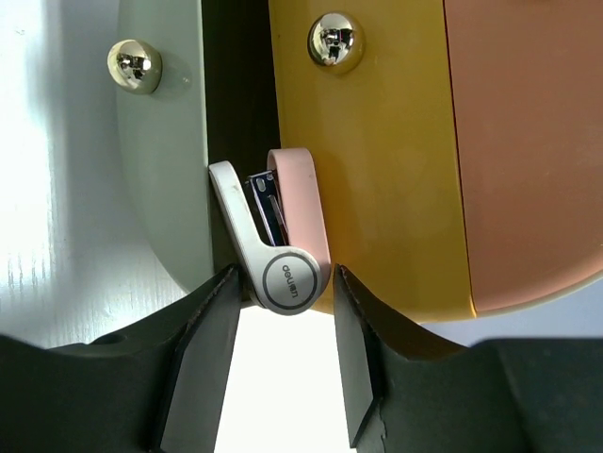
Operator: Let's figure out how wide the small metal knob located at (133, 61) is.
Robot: Roughly 0.022 metres
